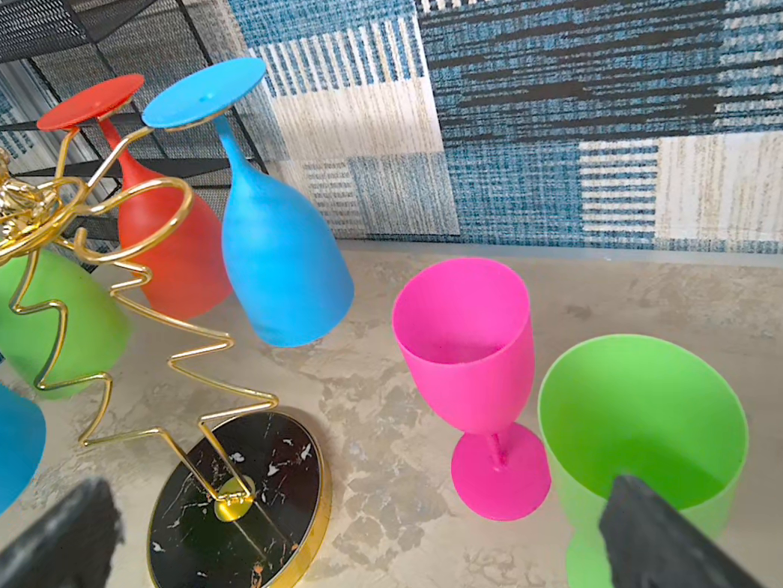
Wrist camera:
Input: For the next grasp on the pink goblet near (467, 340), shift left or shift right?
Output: right
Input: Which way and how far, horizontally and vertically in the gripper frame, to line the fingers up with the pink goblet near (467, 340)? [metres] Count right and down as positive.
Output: (0.079, 0.142)
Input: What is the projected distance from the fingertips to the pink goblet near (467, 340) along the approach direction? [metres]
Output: 0.222
